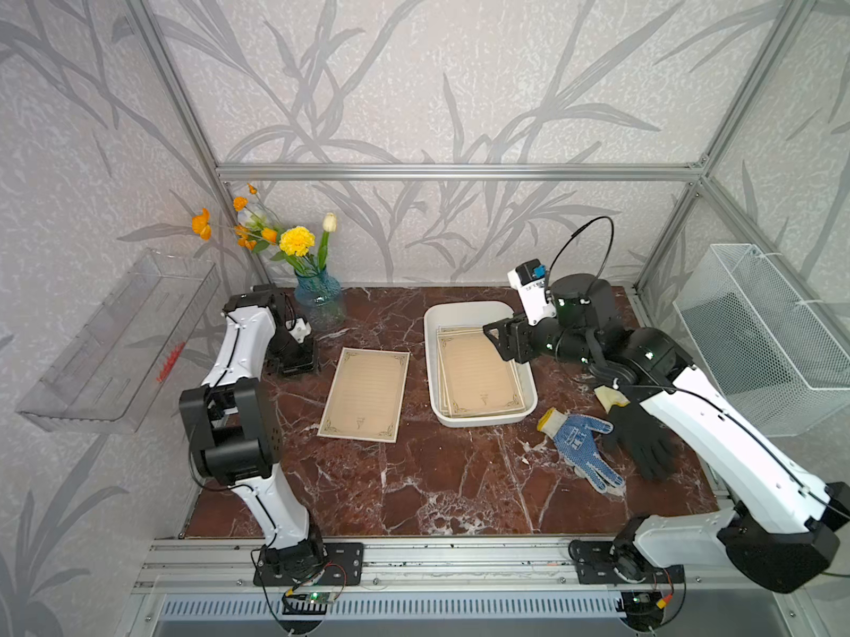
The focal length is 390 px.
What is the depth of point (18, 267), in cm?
53.5
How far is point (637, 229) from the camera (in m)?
1.121
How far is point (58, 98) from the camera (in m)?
0.587
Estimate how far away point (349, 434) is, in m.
0.918
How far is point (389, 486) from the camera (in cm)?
84.8
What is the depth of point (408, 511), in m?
0.820
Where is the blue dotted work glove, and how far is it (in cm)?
(574, 436), 91.6 cm
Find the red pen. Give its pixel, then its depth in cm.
(168, 364), 66.7 cm
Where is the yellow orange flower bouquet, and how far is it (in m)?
(255, 227), 1.020 m
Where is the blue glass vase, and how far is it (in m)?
(320, 298), 1.045 m
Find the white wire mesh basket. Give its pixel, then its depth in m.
(799, 382), 0.597 m
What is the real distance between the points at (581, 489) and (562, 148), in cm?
78.6
